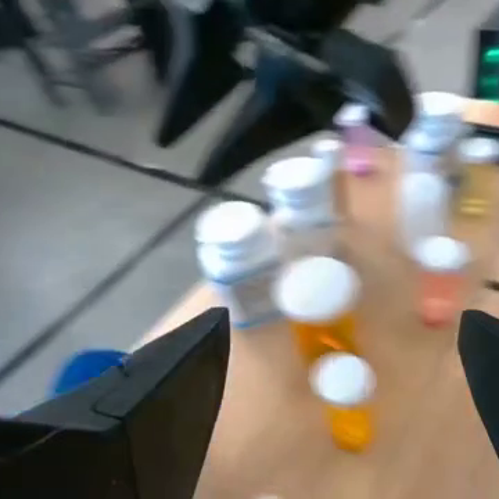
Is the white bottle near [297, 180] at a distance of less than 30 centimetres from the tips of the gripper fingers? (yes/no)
Yes
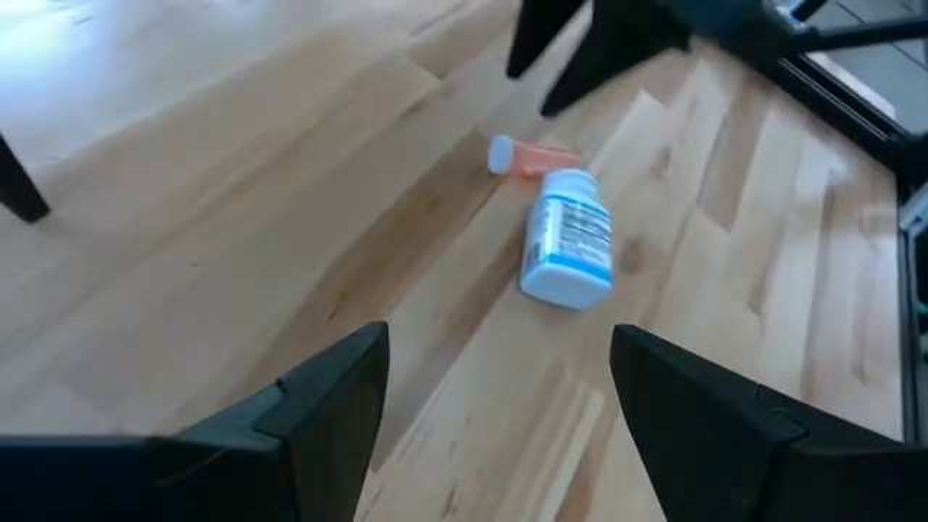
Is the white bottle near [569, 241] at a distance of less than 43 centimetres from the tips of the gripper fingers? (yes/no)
Yes
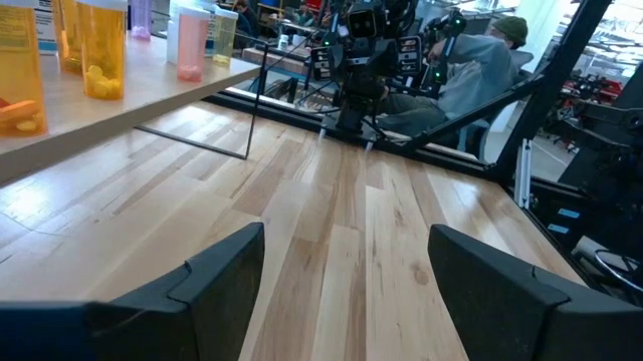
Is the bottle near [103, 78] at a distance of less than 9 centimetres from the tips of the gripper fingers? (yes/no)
No
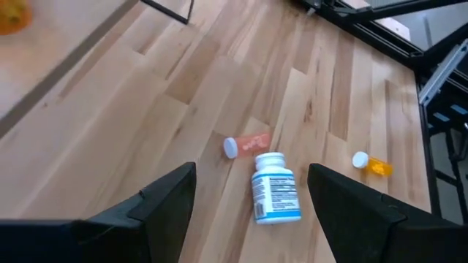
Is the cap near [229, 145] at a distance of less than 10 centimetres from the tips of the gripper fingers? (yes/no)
No
